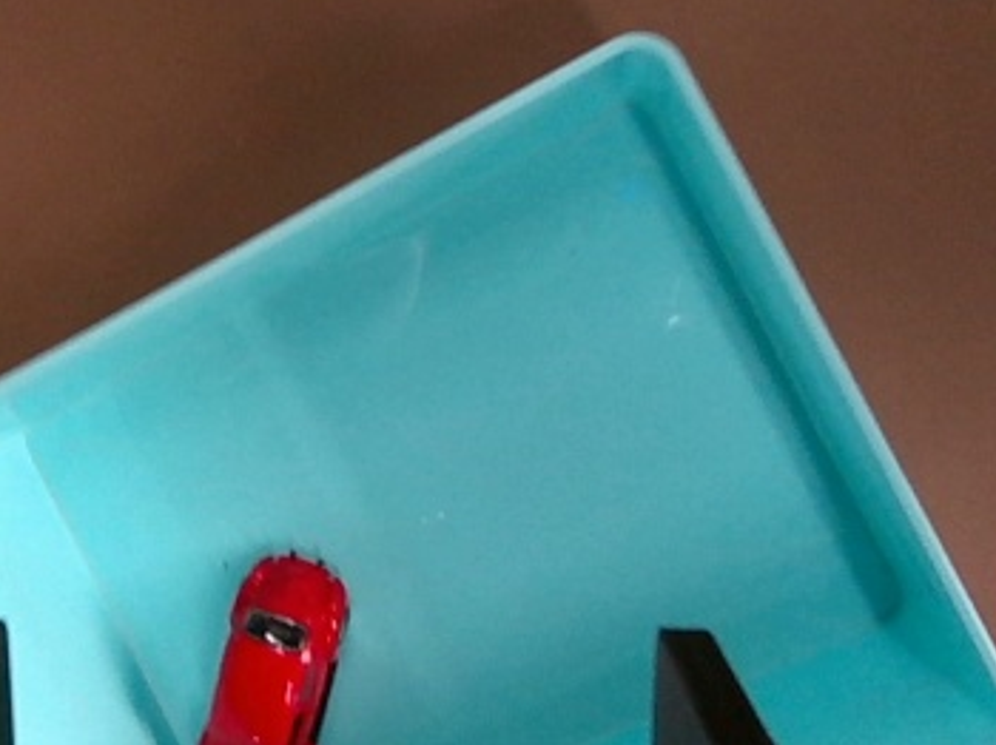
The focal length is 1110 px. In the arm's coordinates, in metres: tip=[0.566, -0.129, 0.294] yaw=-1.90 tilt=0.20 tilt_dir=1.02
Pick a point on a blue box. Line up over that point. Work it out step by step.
Blue box: at (530, 382)
Spot straight below the gripper: (517, 351)
Gap right in the image ≈ 0.005 m
Gap up in the image ≈ -0.012 m
Image right, in the arm's axes = (cos(yaw), sin(yaw)) = (cos(-1.90), sin(-1.90)) = (-0.323, -0.946)
Image up, in the arm's axes = (-sin(yaw), cos(yaw)) = (0.946, -0.323)
Move = gap right · image right + gap up · image up = 0.005 · (-0.323, -0.946) + (-0.012) · (0.946, -0.323) = (-0.013, -0.001) m
New position = tip + move = (0.566, -0.129) + (-0.013, -0.001) = (0.553, -0.130) m
Length of the move = √((-0.013)² + (-0.001)²) = 0.013 m
Lined up already (within 0.02 m)? 0.013 < 0.02, so yes
